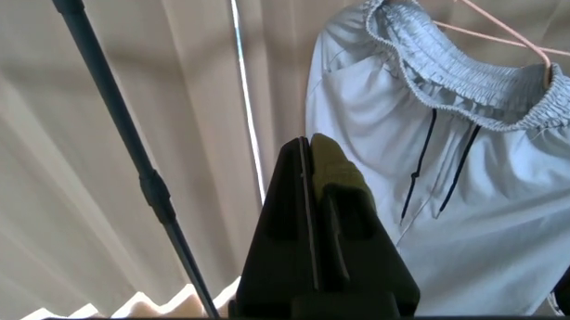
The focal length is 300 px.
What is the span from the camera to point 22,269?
2.825 feet

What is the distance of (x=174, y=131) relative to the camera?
2.178 feet

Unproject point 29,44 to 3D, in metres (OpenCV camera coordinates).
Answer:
(-0.420, -0.191, 0.496)

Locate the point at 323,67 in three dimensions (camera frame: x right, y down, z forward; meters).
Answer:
(0.066, -0.158, 0.516)

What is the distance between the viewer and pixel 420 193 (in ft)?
1.437

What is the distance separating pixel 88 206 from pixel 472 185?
82.0 centimetres

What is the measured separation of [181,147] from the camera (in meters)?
0.696

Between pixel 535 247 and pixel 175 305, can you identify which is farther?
pixel 175 305

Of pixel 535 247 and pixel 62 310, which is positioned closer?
pixel 535 247

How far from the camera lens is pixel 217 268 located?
1016 millimetres

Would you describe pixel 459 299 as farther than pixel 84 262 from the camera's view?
No

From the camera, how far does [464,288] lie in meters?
0.455

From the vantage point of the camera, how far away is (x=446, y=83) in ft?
1.113

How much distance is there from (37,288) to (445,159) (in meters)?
1.187

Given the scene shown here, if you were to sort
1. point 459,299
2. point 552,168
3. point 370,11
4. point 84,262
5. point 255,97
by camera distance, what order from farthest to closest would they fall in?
point 84,262, point 255,97, point 459,299, point 370,11, point 552,168

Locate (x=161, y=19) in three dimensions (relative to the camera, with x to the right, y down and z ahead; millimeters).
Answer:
(-217, -248, 534)

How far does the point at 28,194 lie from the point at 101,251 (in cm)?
29.3

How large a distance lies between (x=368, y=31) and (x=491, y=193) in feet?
0.812

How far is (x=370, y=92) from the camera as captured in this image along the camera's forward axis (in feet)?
1.448

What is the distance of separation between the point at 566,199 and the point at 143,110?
2.131 ft

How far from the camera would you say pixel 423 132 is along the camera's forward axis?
39.4 centimetres

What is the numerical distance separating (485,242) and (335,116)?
293 millimetres

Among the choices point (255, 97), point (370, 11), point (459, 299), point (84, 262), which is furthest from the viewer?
point (84, 262)
